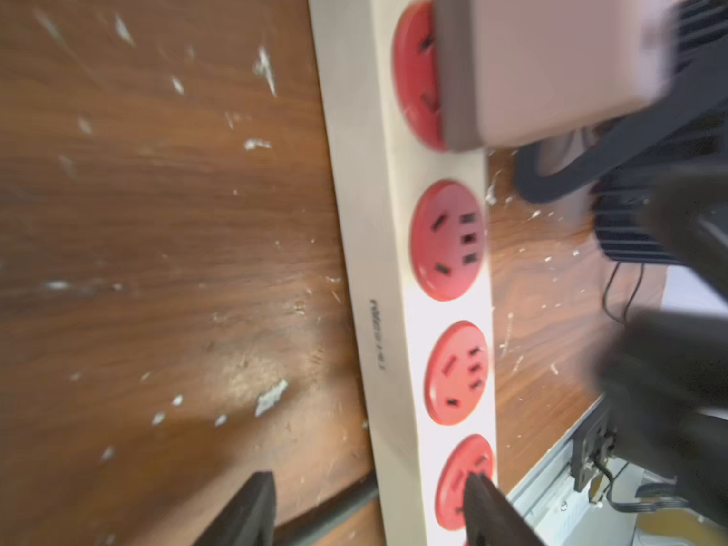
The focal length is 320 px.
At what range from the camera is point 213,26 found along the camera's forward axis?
3.92 inches

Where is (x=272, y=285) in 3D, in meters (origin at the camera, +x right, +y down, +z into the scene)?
(-0.032, 0.005, 0.112)

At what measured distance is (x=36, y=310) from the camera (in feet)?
0.24

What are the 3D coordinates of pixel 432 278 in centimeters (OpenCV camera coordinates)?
(2.2, 0.2, 10.3)

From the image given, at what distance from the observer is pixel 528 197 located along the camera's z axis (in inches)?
7.28

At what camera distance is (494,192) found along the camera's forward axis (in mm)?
186

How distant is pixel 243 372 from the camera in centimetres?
10.5

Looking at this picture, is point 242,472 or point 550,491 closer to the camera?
point 242,472

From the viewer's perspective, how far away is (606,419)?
1.099 ft

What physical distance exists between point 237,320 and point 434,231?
0.227 ft

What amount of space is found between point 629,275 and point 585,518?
10.40 inches

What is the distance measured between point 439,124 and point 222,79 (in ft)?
0.22

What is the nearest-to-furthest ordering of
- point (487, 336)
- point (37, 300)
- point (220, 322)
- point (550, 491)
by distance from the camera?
point (37, 300) → point (220, 322) → point (487, 336) → point (550, 491)

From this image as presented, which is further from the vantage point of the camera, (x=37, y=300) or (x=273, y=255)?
(x=273, y=255)

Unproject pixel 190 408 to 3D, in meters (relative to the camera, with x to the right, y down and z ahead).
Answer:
(-0.053, 0.039, 0.095)

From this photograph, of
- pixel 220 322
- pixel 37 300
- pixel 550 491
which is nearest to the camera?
pixel 37 300

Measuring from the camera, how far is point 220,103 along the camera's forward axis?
102 millimetres

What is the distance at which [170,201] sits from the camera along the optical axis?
0.09 meters

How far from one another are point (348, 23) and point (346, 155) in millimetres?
33

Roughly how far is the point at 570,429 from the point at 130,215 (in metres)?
0.36

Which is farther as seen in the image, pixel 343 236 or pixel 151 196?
pixel 343 236

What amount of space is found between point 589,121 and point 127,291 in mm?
124

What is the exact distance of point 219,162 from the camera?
101 mm
